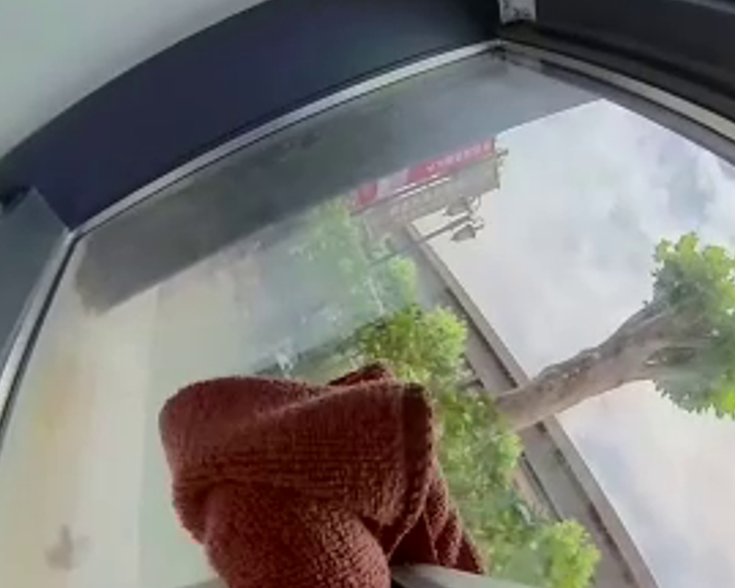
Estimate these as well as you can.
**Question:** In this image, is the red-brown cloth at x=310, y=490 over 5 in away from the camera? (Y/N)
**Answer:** N

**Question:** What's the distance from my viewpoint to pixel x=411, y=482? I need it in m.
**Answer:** 0.083 m

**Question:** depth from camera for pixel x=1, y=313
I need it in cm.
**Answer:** 28.1 cm

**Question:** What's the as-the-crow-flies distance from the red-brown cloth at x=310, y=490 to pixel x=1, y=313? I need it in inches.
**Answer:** 14.3 in

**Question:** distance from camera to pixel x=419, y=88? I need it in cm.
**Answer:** 46.0 cm

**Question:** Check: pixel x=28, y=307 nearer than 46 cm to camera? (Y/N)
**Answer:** Y

